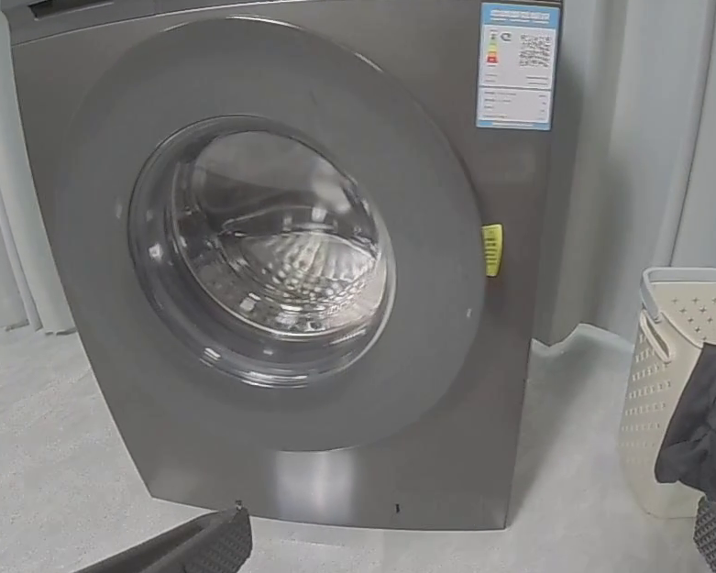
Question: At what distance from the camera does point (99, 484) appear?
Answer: 82.5 cm

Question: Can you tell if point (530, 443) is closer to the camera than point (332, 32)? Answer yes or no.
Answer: no

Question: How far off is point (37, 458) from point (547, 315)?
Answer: 114.8 cm

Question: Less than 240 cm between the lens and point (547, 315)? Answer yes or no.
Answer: yes

